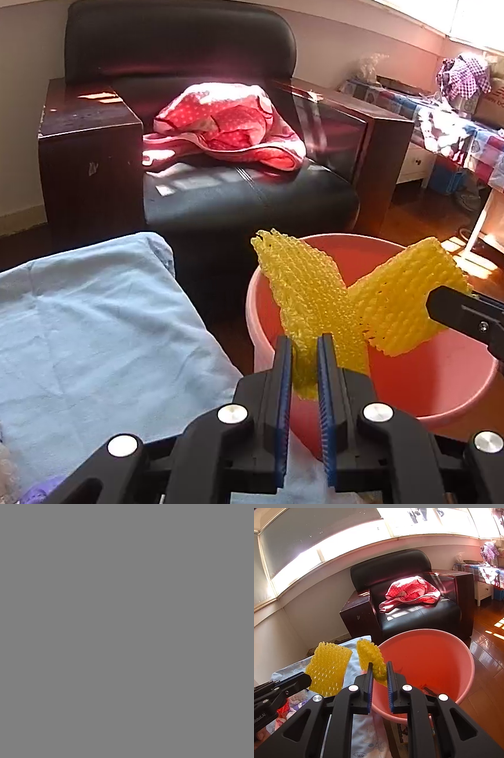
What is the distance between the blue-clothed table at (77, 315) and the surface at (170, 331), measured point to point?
Close to 9.2 cm.

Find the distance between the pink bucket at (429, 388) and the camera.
Depth: 33.7 cm.

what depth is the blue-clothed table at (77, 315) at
29.1 cm.

